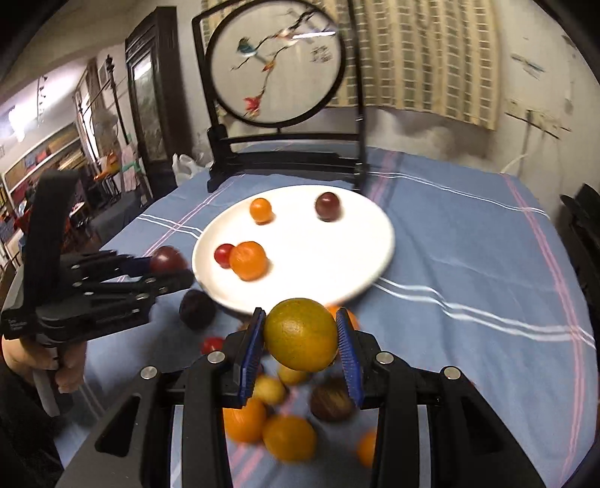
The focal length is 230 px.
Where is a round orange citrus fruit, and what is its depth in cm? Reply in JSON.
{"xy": [248, 261], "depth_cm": 25.7}
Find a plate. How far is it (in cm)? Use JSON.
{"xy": [328, 263], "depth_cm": 27.8}
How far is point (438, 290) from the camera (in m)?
0.226
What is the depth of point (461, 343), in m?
0.177
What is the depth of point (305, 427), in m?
0.129
